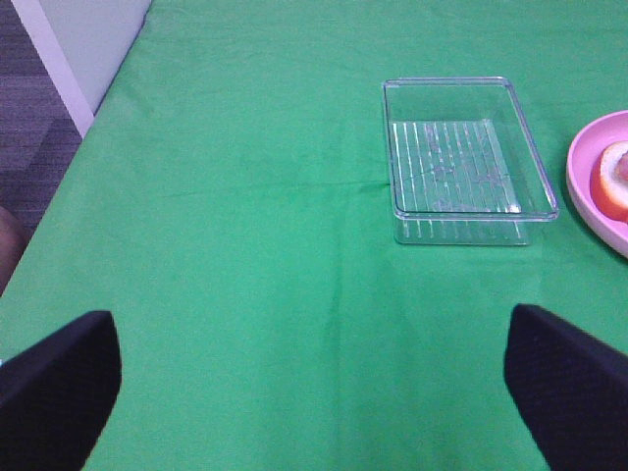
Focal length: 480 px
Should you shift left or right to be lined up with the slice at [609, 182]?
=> Right.
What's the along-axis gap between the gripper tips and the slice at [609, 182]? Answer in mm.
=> Roughly 327 mm.
